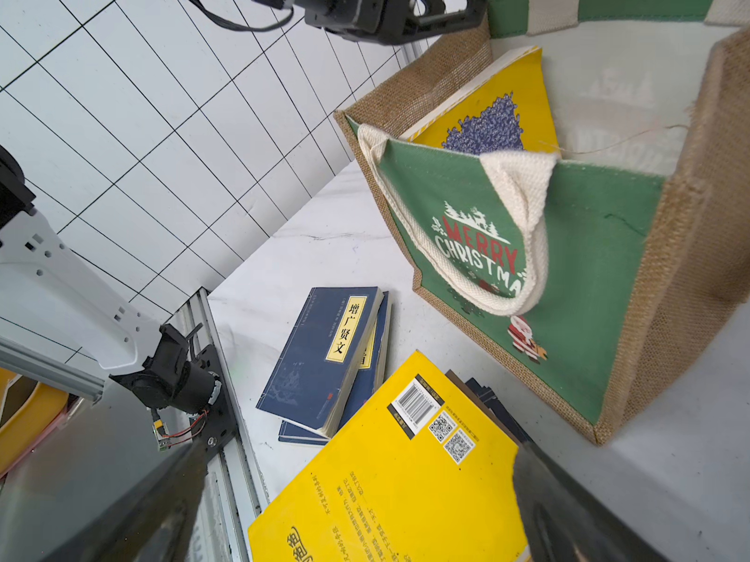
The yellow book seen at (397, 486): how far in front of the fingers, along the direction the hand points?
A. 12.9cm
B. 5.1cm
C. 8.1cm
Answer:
C
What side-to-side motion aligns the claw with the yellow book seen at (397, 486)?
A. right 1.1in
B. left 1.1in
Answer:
A
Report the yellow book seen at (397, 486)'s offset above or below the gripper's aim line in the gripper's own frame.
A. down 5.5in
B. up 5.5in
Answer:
A
